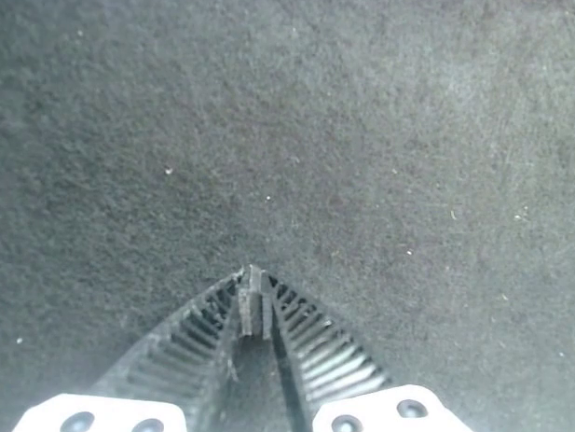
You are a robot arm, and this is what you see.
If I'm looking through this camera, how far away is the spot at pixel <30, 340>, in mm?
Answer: Roughly 118 mm from the viewpoint.
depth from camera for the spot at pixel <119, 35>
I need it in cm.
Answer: It's 11.6 cm away.
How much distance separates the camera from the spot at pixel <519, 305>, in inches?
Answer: Maybe 5.3 in.
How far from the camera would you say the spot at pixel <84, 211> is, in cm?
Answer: Approximately 12.0 cm.
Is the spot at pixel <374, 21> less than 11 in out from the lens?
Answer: yep
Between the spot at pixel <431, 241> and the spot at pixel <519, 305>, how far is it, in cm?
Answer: Close to 3.6 cm.
